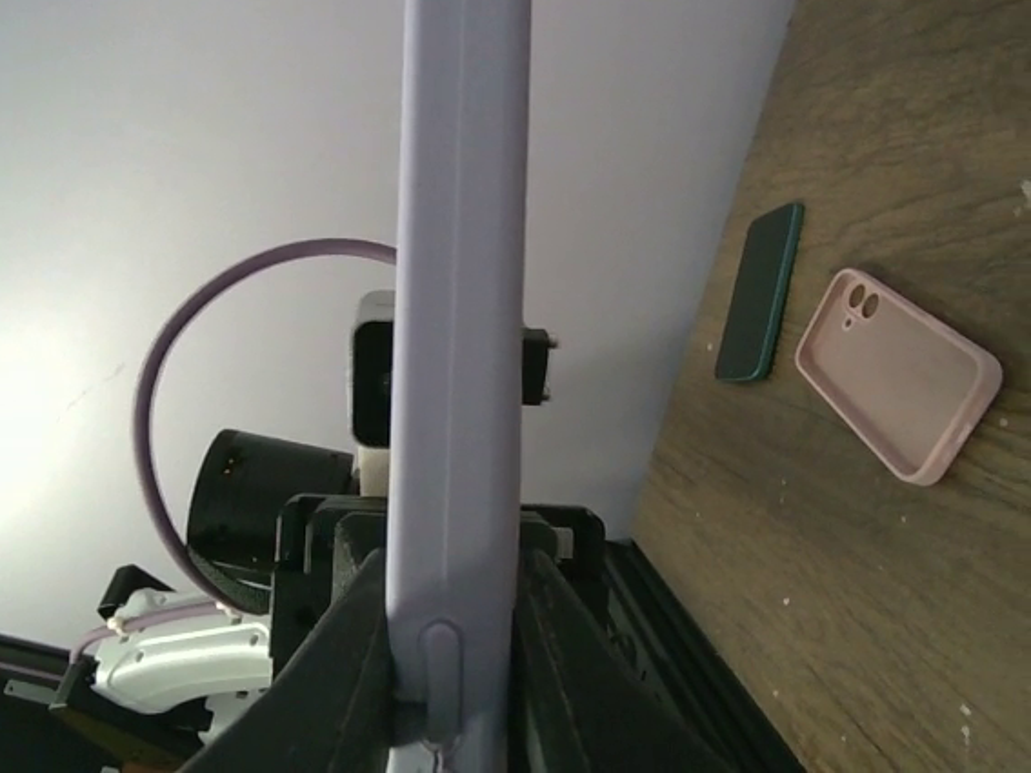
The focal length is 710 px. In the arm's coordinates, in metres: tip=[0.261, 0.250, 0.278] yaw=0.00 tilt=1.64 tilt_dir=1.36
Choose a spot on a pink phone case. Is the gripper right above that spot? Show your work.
Pink phone case: pixel (908, 381)
Spot straight below the gripper: right of the image
Error right in the image ≈ 0.024 m (as if seen from straight overhead; perspective puts the point's pixel left of the landing spot)
Error up in the image ≈ 0.291 m
Image right, in the arm's axes = (cos(yaw), sin(yaw)) = (cos(0.00), sin(0.00)) = (1.000, 0.000)
Image up, in the arm's axes = (-sin(yaw), cos(yaw)) = (0.000, 1.000)
Move = error right × image right + error up × image up = 0.024 × (1.000, 0.000) + 0.291 × (0.000, 1.000) = (0.024, 0.291) m
New position = tip + move = (0.261, 0.250) + (0.024, 0.291) = (0.285, 0.541) m
Length of the move = √(0.024² + 0.291²) = 0.292 m
Lined up (within 0.02 m)? 0.292 ≥ 0.02, so no
